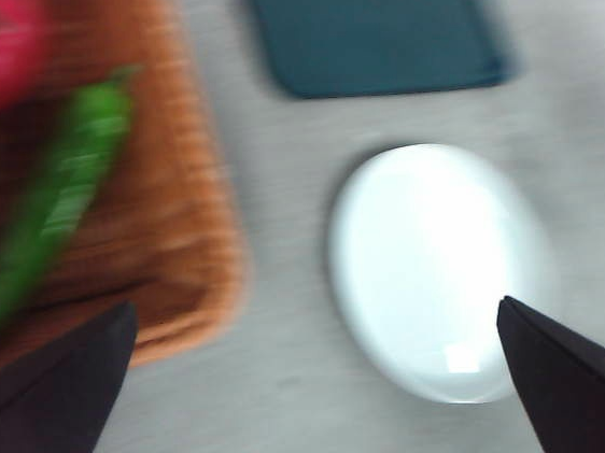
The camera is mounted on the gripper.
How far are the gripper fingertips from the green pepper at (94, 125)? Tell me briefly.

0.18 m away.

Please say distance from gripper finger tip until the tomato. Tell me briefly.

The tomato is 0.20 m away.

